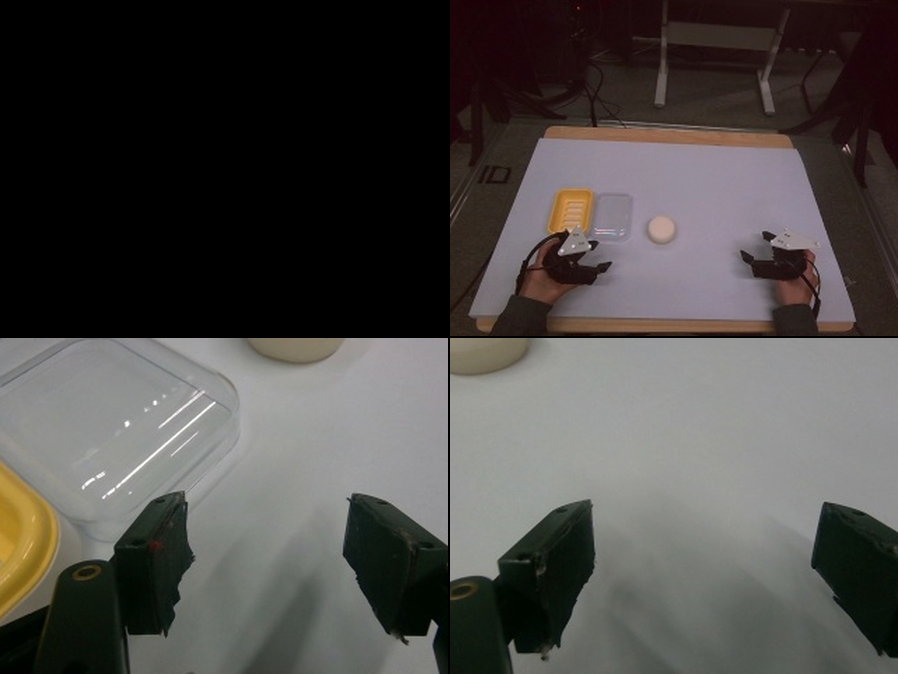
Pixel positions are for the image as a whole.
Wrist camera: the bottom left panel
If you stretched a string from the spot at (259, 506) straight to the lid seen at (102, 429), how long would it be? Measure in centimetres. A rough figure will do.
around 9 cm
If you stretched a string from the spot at (27, 456) straight to the spot at (138, 534), how long would it be? Measure in centimetres. A rough figure will do.
around 11 cm
If you stretched a string from the spot at (218, 505) straight to the spot at (186, 655), how long would it be? Measure in centimetres. A rough figure will do.
around 6 cm
If you stretched a string from the spot at (156, 382) straight to the spot at (321, 586), how long would it be? Measure in centimetres. A rough figure will do.
around 14 cm
